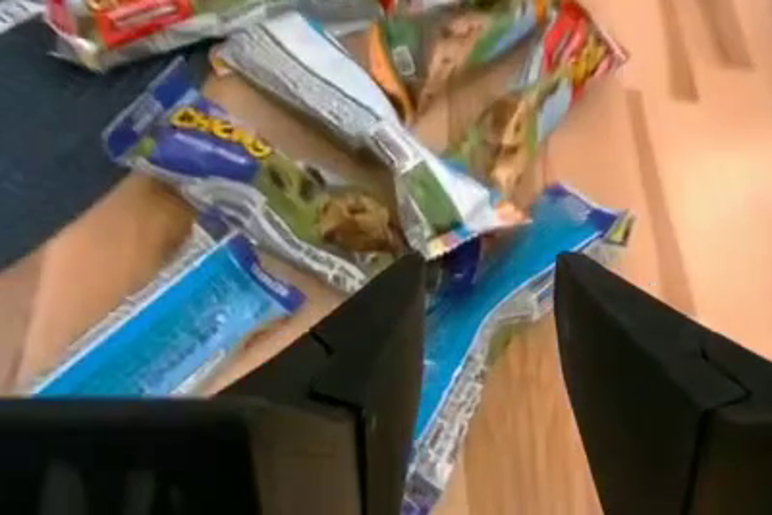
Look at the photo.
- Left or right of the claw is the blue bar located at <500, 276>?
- right
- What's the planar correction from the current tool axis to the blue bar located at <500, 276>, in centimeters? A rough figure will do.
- right: 1 centimeter / down: 5 centimeters
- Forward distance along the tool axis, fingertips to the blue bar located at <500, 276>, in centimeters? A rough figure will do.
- 9 centimeters
